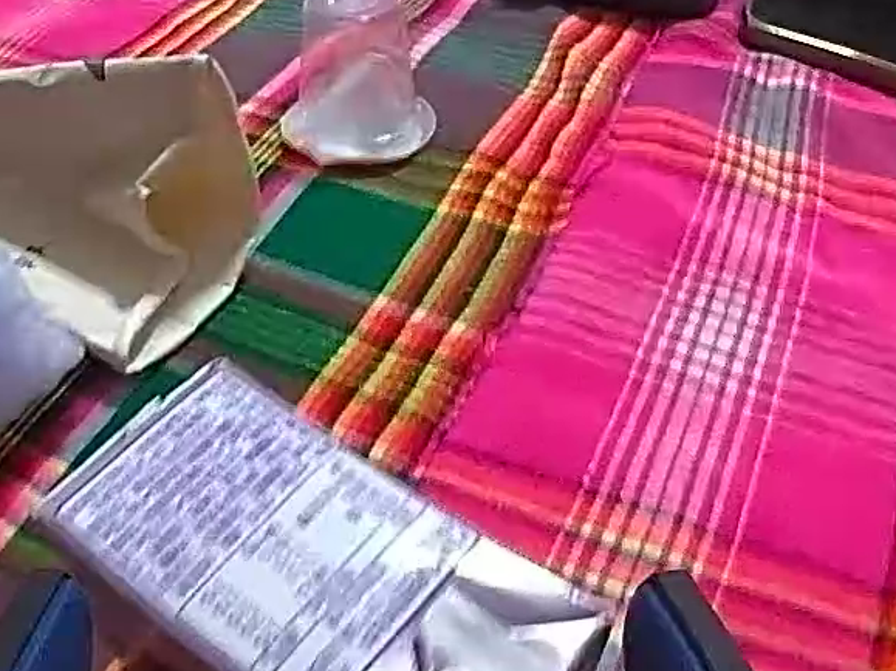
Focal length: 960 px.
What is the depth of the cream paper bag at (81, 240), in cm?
21.9
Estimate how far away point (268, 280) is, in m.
0.232
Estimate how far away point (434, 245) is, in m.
0.236
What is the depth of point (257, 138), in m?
0.275
